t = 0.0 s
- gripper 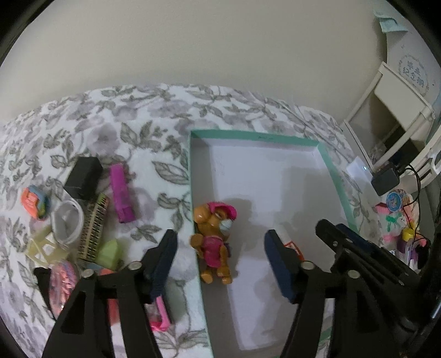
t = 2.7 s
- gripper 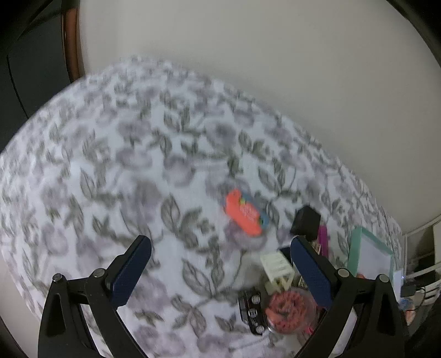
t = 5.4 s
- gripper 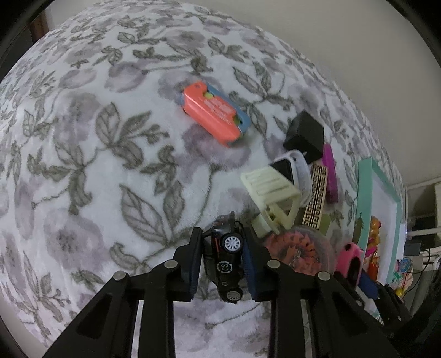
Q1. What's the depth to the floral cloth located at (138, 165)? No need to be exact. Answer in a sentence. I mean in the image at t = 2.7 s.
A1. The floral cloth located at (138, 165) lies at roughly 240 millimetres from the camera.

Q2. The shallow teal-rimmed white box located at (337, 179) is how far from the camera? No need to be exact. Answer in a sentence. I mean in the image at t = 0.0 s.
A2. The shallow teal-rimmed white box located at (337, 179) is at a depth of 225 millimetres.

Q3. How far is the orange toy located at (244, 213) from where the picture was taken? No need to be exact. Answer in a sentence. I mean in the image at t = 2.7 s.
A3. The z-distance from the camera to the orange toy located at (244, 213) is 223 millimetres.

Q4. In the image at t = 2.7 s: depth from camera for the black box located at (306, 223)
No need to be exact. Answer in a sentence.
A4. The black box located at (306, 223) is at a depth of 232 millimetres.

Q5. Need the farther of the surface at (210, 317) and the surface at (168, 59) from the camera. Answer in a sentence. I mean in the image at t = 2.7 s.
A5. Of the surface at (210, 317) and the surface at (168, 59), the one farther from the camera is the surface at (168, 59).

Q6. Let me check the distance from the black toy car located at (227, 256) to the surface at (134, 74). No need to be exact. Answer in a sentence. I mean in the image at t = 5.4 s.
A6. The actual distance between the black toy car located at (227, 256) and the surface at (134, 74) is close to 204 millimetres.

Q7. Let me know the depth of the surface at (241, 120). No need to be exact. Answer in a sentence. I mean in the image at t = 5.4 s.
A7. The distance between the lens and the surface at (241, 120) is 146 millimetres.

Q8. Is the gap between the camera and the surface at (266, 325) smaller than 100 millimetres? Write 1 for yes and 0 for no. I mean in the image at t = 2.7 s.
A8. 0

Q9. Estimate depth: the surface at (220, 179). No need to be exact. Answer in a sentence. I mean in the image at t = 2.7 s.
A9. Seen from the camera, the surface at (220, 179) lies at a depth of 263 millimetres.

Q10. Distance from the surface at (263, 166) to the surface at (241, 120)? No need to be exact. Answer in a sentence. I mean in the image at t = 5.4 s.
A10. Taking depth into account, the surface at (241, 120) and the surface at (263, 166) are 49 millimetres apart.

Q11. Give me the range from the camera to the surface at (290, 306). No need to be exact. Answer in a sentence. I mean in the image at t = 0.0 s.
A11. The camera is separated from the surface at (290, 306) by 150 millimetres.

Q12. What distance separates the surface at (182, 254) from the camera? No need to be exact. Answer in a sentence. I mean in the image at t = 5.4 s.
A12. The depth at the surface at (182, 254) is 86 millimetres.

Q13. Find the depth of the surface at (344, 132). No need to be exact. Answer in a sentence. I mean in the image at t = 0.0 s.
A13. The depth of the surface at (344, 132) is 431 millimetres.

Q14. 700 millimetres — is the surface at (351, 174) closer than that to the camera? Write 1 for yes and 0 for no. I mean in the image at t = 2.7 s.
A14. 1

